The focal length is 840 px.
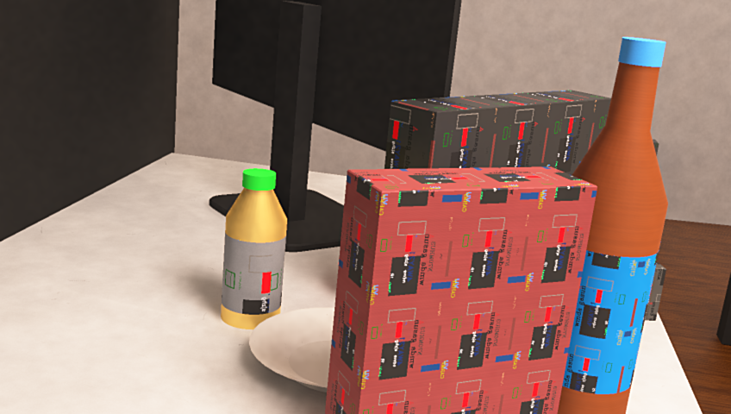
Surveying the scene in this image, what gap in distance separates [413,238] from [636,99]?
19.9 cm

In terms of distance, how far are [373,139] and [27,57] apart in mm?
397

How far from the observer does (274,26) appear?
43.92 inches

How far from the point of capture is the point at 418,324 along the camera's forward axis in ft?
1.830

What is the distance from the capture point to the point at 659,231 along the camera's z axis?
0.617 meters

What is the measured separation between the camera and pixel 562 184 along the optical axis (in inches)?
22.90

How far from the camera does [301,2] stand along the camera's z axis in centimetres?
105.6

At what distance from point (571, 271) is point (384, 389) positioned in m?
0.158

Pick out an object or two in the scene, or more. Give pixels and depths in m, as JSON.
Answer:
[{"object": "bottle", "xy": [253, 253], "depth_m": 0.761}, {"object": "monitor", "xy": [328, 83], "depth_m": 1.020}]

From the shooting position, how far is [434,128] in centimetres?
73.5

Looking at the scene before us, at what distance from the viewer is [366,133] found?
96.5 cm

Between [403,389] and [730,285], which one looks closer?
[403,389]

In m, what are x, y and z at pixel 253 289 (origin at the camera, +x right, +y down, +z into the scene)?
(-0.103, 0.075, 0.771)

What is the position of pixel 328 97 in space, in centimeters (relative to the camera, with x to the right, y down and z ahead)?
(-4.5, -13.2, 102.5)

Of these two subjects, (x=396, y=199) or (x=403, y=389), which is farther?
(x=403, y=389)

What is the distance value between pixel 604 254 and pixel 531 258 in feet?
0.212

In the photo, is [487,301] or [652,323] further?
[652,323]

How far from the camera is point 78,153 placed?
42.85 inches
